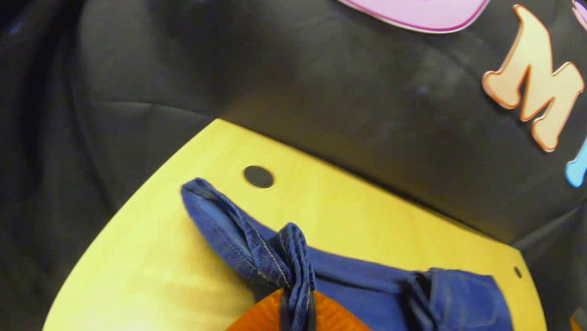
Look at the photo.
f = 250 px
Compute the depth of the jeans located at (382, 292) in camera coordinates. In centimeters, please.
24.9
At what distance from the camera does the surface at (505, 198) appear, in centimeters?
43.7
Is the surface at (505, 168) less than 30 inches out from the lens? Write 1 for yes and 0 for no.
1
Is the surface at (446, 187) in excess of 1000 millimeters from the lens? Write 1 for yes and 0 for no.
0
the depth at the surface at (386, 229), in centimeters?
41.3
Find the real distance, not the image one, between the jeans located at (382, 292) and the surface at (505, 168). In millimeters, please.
428
